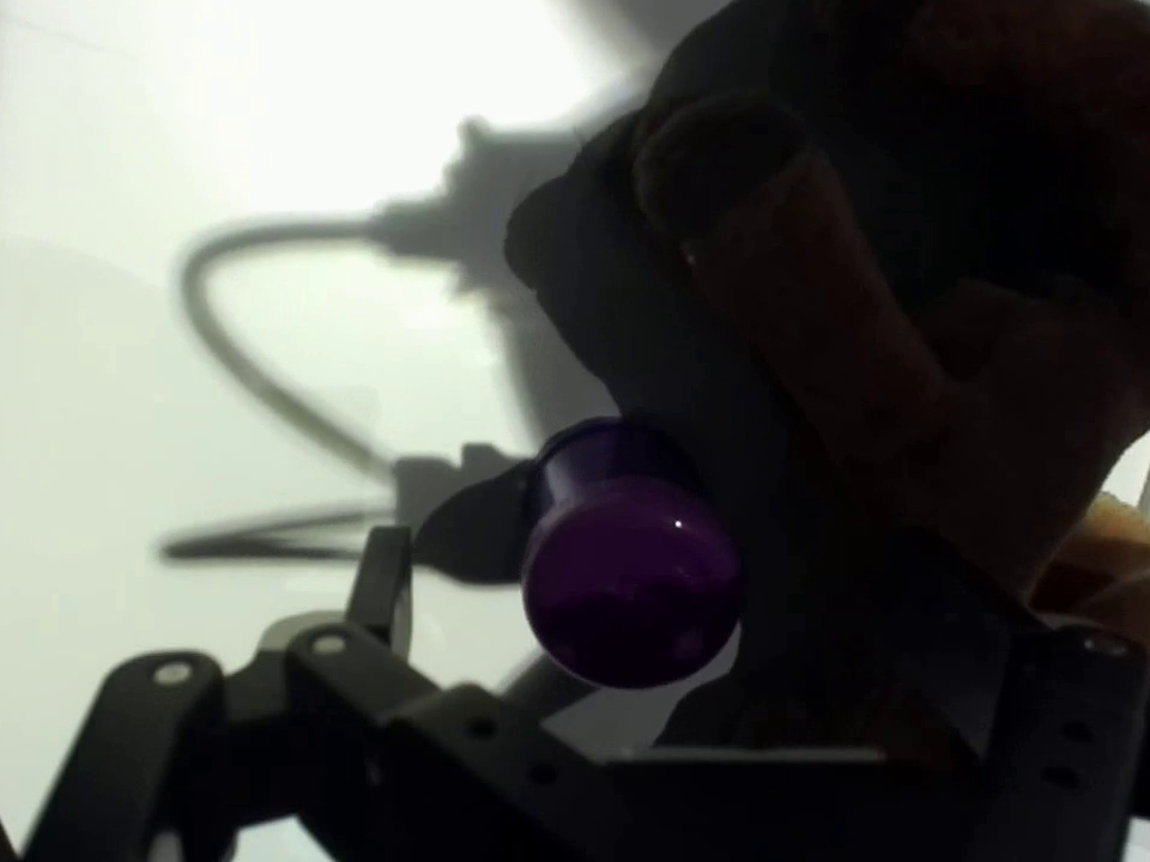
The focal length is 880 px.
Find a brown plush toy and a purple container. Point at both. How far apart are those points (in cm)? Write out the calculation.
Brown plush toy: at (978, 399), depth: about 17.0 cm
Purple container: at (631, 570), depth: about 17.5 cm
Gap in the image plane: about 7.4 cm
Depth gap = 17.5 - 17.0 = 0.5 cm
Distance = sqrt(gap in the image plane^2 + depth gap^2) = sqrt(7.4^2 + 0.5^2) = 7.4 cm
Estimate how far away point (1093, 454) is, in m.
0.170
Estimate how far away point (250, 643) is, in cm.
25.7
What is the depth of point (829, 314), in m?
0.165
